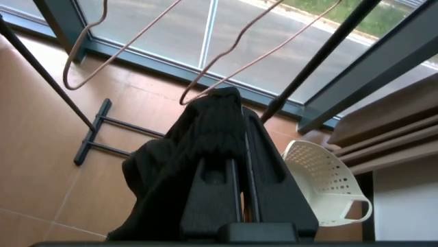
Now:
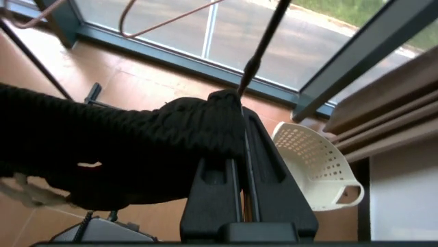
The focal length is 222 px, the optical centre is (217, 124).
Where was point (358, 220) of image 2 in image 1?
[363, 230]
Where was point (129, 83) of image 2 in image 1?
[138, 98]
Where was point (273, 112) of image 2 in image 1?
[278, 125]
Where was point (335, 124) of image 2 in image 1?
[339, 137]
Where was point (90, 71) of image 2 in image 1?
[100, 87]
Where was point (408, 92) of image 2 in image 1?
[413, 113]
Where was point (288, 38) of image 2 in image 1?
[296, 56]
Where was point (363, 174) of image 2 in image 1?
[366, 185]
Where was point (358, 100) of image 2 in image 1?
[364, 116]
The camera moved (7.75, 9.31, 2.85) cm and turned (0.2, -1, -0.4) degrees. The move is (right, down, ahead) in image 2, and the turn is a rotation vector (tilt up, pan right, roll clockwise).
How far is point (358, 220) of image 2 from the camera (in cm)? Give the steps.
In image 1: (363, 230)
Lens distortion: small
With the camera's turn undone = (363, 230) rotated by (-0.2, 1, 0.4) degrees = (368, 233)
Disparity in y = 233 - 220 = 13 px
Pixels from centre = 233 - 124 = 109 px
Depth = (focal length * move down - pixels from centre * move ahead) / disparity = (222 * 9.31 - 109 * 2.85) / 13 = (2066.82 - 310.65) / 13 = 1756.17 / 13 = 135.1 cm
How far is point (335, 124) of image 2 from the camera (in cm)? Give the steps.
In image 1: (339, 137)
Lens distortion: small
With the camera's turn undone = (339, 137) rotated by (-0.2, 1, 0.4) degrees = (344, 139)
Disparity in y = 139 - 124 = 15 px
Pixels from centre = 139 - 124 = 15 px
Depth = (focal length * move down - pixels from centre * move ahead) / disparity = (222 * 9.31 - 15 * 2.85) / 15 = (2066.82 - 42.75) / 15 = 2024.07 / 15 = 134.9 cm
